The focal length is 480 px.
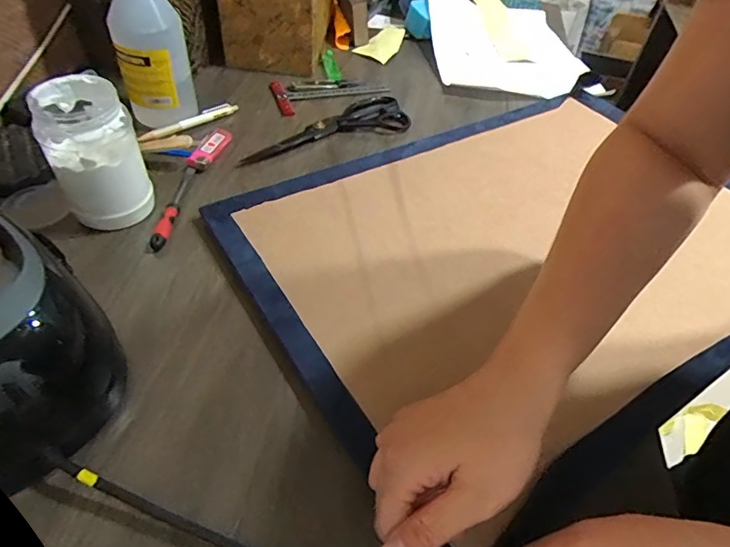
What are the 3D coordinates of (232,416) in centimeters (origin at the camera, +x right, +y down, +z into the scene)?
(-9.8, 10.6, 35.7)

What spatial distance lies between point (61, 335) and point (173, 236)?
154mm

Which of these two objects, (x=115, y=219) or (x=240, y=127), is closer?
(x=115, y=219)

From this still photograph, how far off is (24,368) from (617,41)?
8.856ft

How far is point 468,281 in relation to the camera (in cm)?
45.7

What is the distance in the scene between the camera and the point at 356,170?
0.56m

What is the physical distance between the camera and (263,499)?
32.0 cm

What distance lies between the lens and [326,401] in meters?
0.36

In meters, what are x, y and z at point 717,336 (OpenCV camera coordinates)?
(0.301, 0.054, 0.412)

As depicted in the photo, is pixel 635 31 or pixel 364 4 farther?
pixel 635 31

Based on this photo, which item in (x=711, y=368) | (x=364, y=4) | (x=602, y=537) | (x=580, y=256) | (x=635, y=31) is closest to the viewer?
(x=602, y=537)

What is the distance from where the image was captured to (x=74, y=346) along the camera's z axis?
1.153 ft

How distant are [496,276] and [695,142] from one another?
0.19 metres

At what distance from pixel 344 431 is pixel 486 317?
0.529ft

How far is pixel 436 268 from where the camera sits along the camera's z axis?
1.533 feet

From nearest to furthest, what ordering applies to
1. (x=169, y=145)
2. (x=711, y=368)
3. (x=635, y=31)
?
1. (x=711, y=368)
2. (x=169, y=145)
3. (x=635, y=31)

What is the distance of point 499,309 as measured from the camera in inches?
16.74

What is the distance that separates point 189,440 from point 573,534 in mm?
251

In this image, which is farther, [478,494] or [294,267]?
[294,267]

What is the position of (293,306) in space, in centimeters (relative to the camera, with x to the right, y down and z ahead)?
(-6.3, 2.9, 42.4)

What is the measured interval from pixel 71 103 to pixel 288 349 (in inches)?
11.88

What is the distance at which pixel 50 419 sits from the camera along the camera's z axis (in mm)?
324

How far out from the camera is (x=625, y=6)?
2.24 m
